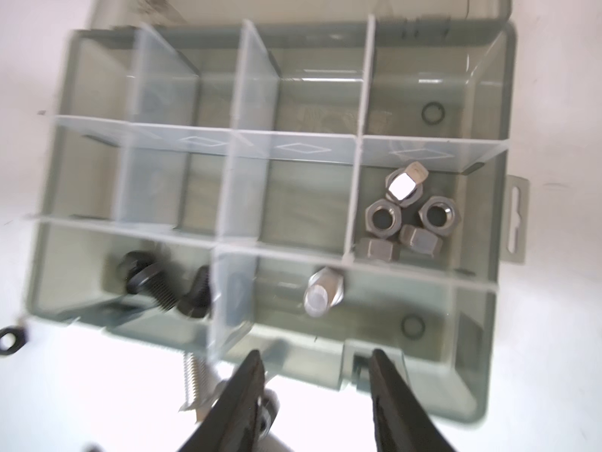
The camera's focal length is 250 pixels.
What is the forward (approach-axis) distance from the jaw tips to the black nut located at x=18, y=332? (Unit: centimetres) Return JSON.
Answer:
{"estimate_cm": 10.0}
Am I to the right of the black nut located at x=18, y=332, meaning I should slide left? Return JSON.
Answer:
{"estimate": true}
